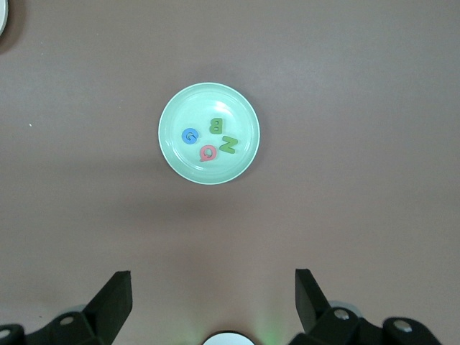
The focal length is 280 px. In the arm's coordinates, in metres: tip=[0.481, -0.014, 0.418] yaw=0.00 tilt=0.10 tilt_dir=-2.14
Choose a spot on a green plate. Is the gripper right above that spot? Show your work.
Green plate: at (208, 129)
Spot straight below the gripper: (234, 162)
Offset right in the image: about -0.052 m
Offset up in the image: about 0.069 m
Image right, in the arm's axes = (cos(yaw), sin(yaw)) = (cos(0.00), sin(0.00)) = (1.000, 0.000)
Image up, in the arm's axes = (-sin(yaw), cos(yaw)) = (0.000, 1.000)
Move = offset right * image right + offset up * image up = -0.052 * (1.000, 0.000) + 0.069 * (0.000, 1.000) = (-0.052, 0.069) m
Goal = tip + move = (0.481, -0.014) + (-0.052, 0.069) = (0.429, 0.055) m
Distance to move = sqrt((-0.052)^2 + 0.069^2) = 0.086 m
Lined up (within 0.02 m)? 0.086 >= 0.02, so no
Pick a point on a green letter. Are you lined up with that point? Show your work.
Green letter: at (226, 147)
Spot straight below the gripper: (234, 162)
Offset right in the image: about -0.018 m
Offset up in the image: about 0.031 m
Image right, in the arm's axes = (cos(yaw), sin(yaw)) = (cos(0.00), sin(0.00)) = (1.000, 0.000)
Image up, in the arm's axes = (-sin(yaw), cos(yaw)) = (0.000, 1.000)
Move = offset right * image right + offset up * image up = -0.018 * (1.000, 0.000) + 0.031 * (0.000, 1.000) = (-0.018, 0.031) m
Goal = tip + move = (0.481, -0.014) + (-0.018, 0.031) = (0.463, 0.017) m
Distance to move = sqrt((-0.018)^2 + 0.031^2) = 0.036 m
Lined up (within 0.02 m)? 0.036 >= 0.02, so no
